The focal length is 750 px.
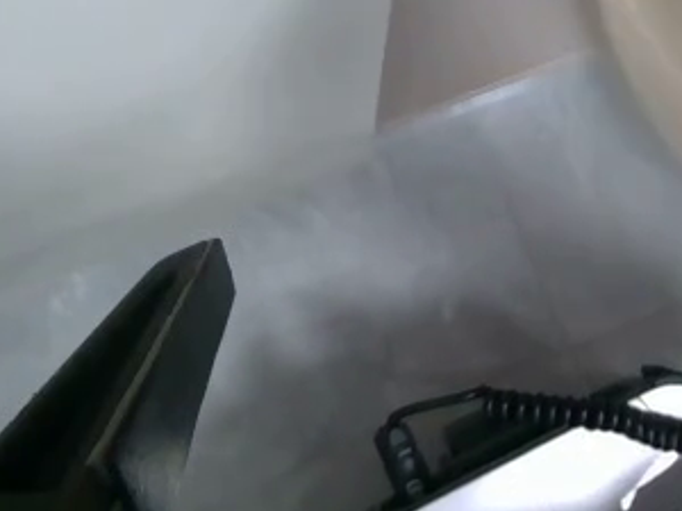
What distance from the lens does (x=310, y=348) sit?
67.2cm

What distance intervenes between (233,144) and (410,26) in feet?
0.729

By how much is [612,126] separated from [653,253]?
0.425 ft

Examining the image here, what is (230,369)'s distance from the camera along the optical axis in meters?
0.672

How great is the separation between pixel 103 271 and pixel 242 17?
1.455 feet

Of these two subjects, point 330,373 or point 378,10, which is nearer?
point 378,10

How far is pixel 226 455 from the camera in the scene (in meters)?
0.665

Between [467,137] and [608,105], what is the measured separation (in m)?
0.144

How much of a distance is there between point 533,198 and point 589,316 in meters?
0.125

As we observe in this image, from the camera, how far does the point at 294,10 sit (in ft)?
0.923

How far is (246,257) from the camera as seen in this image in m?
0.677

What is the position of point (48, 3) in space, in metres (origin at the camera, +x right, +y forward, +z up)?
(-0.079, 0.221, 0.069)

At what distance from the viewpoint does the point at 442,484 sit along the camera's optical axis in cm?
44.2

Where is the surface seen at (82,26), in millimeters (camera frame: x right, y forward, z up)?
(-76, 239, 69)

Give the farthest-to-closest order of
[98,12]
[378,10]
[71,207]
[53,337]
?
[53,337] > [71,207] > [378,10] > [98,12]

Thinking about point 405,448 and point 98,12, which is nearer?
point 98,12

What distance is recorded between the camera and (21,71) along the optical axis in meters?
0.251

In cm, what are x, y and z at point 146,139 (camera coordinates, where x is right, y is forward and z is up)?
(-8.6, 35.5, 5.2)

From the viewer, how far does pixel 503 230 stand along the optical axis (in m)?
0.680

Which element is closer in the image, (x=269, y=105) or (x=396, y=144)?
(x=269, y=105)

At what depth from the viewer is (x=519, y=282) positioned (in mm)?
678

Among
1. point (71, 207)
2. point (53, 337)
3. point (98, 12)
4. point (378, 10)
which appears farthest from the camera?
point (53, 337)

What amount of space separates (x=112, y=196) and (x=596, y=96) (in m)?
0.471
